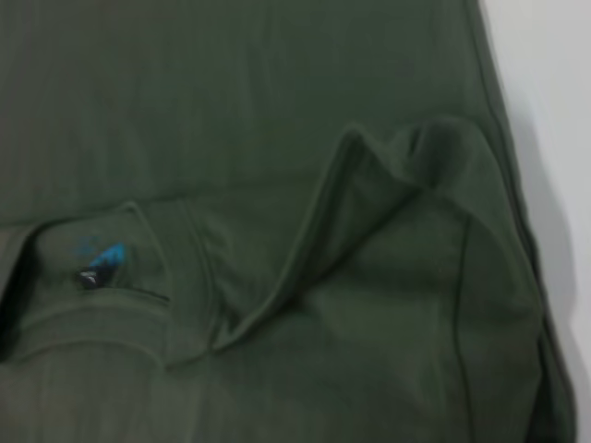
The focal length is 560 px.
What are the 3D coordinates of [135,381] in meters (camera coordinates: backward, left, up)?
(-0.303, 0.089, -0.085)

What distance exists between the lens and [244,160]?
12.21 inches

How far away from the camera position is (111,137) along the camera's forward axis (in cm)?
37.3

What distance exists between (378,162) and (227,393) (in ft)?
0.43

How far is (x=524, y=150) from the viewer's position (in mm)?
237

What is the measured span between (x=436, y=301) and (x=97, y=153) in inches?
9.87

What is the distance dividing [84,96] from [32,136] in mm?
54

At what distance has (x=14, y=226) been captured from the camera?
1.305ft

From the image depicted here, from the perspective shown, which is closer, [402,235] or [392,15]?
[402,235]

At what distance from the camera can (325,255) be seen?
26.3cm

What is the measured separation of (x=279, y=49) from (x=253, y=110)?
3.9 centimetres

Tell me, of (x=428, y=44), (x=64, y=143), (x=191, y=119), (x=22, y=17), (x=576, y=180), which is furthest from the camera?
(x=22, y=17)

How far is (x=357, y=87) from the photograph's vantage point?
28.6cm

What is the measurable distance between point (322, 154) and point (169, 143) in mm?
110

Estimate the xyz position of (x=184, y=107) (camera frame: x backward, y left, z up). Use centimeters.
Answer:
(-34.6, 7.2, 7.2)

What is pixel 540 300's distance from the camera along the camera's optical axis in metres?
0.22

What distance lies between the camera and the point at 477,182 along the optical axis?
23.0 cm

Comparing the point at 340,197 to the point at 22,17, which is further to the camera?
the point at 22,17

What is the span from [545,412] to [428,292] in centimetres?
6.2

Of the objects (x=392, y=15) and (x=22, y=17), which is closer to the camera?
(x=392, y=15)

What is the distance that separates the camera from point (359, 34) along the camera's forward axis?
29.6cm

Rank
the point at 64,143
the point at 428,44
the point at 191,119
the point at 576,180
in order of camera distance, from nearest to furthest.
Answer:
the point at 576,180
the point at 428,44
the point at 191,119
the point at 64,143

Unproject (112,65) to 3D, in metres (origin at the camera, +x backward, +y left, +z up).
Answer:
(-0.396, 0.132, 0.111)
